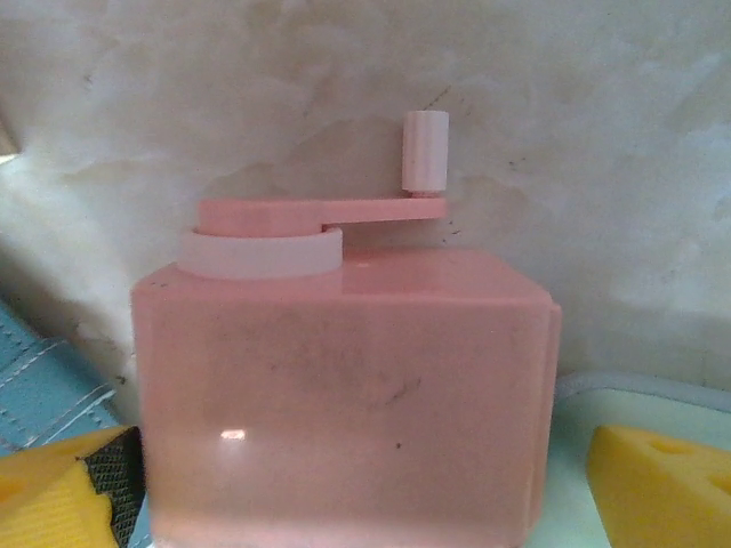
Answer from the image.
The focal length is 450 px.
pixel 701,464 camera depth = 71 millimetres
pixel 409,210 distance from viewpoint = 115 millimetres
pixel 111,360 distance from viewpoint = 133 millimetres
